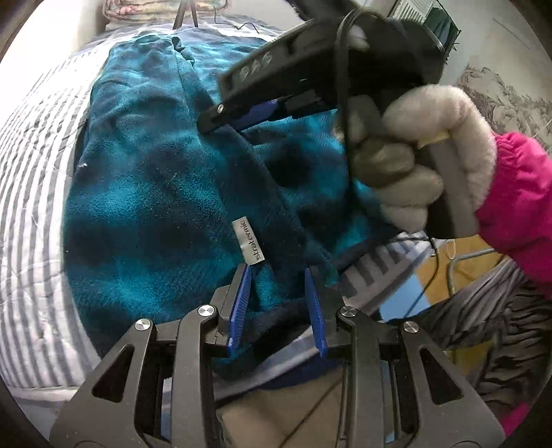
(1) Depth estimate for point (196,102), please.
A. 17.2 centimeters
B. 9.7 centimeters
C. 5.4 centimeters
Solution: A
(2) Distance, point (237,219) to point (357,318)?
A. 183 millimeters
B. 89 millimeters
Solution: B
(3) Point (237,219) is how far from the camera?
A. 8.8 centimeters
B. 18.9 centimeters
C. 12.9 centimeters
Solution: C
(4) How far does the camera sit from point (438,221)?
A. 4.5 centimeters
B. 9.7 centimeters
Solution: B
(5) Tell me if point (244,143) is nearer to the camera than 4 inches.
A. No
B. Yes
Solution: A
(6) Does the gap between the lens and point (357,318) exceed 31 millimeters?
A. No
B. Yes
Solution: B
